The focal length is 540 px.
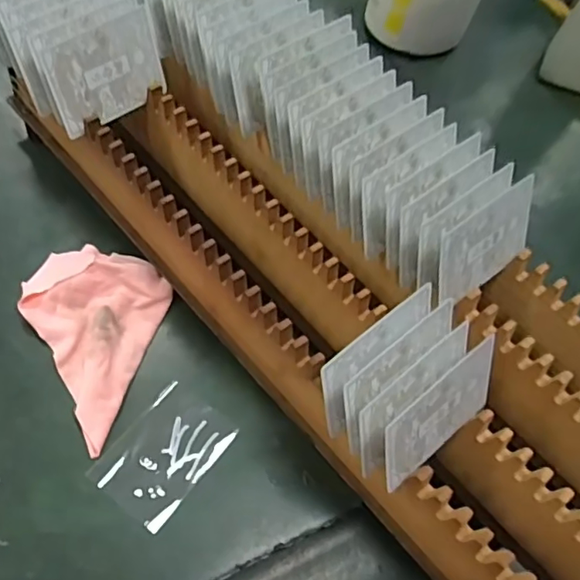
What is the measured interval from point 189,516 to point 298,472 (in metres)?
0.075

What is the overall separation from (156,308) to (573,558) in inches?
11.51

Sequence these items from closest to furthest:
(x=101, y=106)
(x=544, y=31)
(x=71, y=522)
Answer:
(x=71, y=522) → (x=101, y=106) → (x=544, y=31)

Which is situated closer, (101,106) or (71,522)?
(71,522)

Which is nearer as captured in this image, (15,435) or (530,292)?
(15,435)

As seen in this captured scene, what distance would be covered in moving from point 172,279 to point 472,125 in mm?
308

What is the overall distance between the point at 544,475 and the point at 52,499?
27.5 cm

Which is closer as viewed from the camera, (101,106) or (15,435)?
(15,435)

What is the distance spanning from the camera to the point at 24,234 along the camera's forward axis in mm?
389

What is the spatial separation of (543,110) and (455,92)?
8.2 cm

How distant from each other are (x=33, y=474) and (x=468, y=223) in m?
0.297

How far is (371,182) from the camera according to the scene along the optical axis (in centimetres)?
35.8

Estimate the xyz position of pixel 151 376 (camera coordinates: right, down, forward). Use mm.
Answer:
(-95, 59, 352)

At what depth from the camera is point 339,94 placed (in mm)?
393

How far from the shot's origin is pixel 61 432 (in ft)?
1.019

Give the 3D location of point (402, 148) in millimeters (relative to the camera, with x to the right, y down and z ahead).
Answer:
(62, -79, 378)

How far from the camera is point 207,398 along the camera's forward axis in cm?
35.3

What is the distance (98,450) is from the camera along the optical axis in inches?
12.14

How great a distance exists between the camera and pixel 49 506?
282mm

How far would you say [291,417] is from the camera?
1.152ft

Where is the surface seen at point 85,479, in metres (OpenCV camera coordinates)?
(-0.124, 0.114, 0.297)

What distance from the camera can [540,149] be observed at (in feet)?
1.902

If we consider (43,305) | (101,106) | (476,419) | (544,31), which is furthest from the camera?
(544,31)
